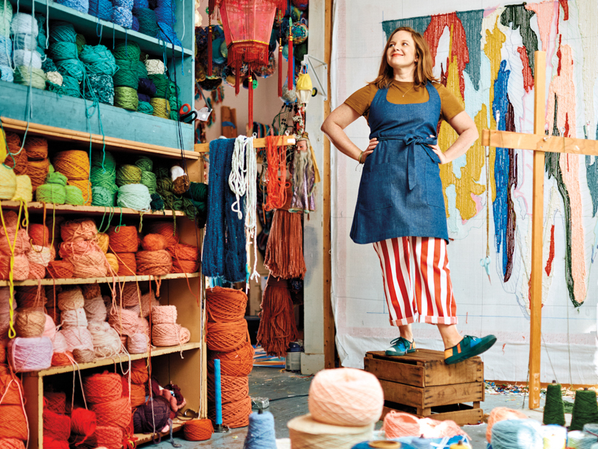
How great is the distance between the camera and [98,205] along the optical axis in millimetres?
3103

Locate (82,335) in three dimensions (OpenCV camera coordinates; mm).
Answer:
(-876, 448, 2922)

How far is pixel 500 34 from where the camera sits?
14.2 feet

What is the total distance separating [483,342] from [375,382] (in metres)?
1.62

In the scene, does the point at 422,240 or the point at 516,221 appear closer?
the point at 422,240

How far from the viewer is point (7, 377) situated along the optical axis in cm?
263

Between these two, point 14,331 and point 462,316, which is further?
point 462,316

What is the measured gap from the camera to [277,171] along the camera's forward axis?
13.6 feet

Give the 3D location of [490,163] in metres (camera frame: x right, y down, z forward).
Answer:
(1.19, -0.38, 4.35)

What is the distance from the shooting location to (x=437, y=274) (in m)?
3.22

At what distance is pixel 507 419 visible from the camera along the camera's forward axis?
7.55ft

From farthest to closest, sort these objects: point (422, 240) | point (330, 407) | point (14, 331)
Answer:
point (422, 240) > point (14, 331) > point (330, 407)

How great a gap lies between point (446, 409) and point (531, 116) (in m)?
1.92

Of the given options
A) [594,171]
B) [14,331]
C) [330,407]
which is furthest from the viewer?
[594,171]

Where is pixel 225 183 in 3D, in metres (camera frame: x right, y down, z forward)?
(-0.34, -0.19, 3.28)

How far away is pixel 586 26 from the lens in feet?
13.5

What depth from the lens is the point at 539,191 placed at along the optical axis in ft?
11.3

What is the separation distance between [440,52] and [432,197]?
1621mm

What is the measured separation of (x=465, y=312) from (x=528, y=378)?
89cm

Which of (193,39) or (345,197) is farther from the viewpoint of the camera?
(345,197)

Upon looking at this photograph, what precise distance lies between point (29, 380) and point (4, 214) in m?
0.62

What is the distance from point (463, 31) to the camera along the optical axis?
4402mm

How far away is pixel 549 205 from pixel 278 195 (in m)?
1.64
